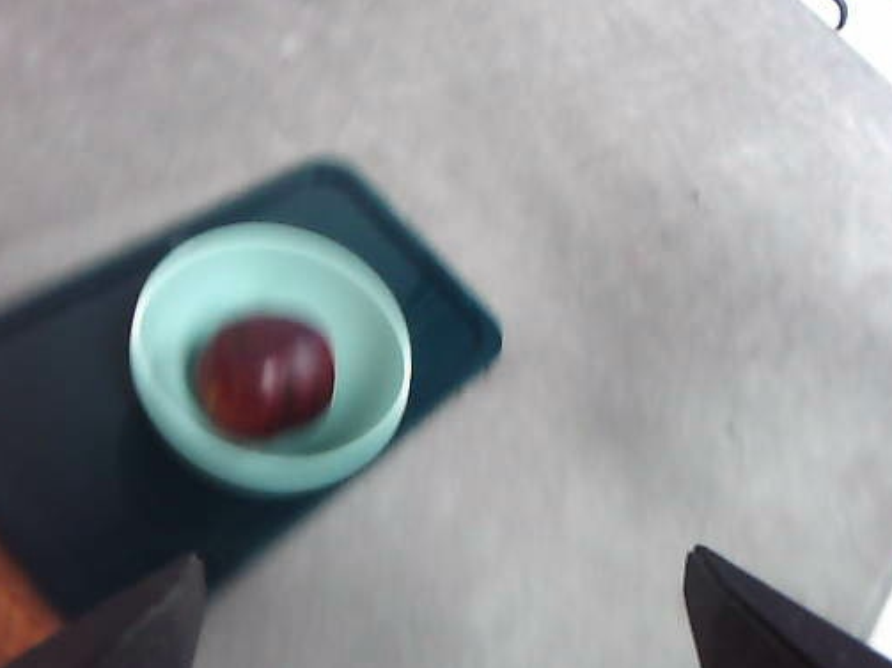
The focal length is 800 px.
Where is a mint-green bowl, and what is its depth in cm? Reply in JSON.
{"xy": [234, 271], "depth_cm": 38.2}
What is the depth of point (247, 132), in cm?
48.6
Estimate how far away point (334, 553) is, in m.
0.381
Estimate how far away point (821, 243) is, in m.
0.641
